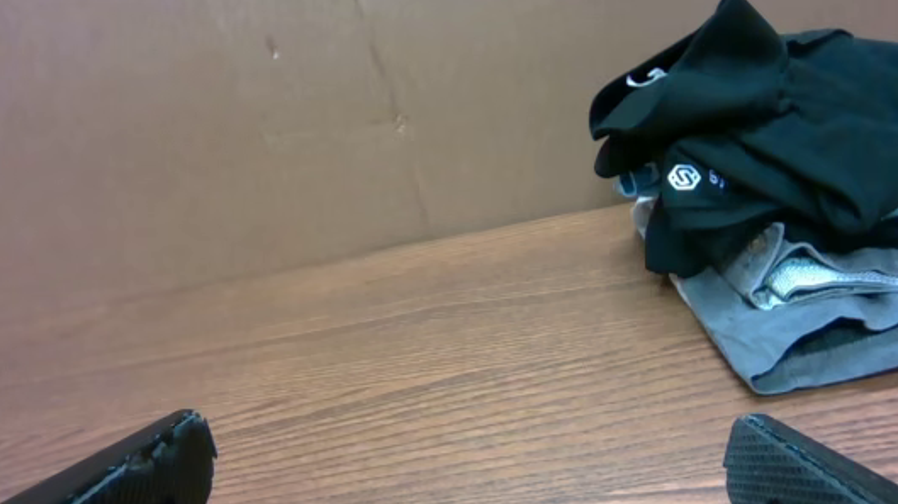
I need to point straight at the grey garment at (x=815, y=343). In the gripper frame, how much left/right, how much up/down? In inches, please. It's 8.1 in right and 4.7 in down in the gripper's frame.
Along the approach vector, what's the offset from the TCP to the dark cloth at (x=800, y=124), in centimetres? Still 27.1 cm.
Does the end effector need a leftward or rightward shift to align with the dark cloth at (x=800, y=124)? Confirmed: right.
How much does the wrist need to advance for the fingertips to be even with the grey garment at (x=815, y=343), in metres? Approximately 0.201 m.
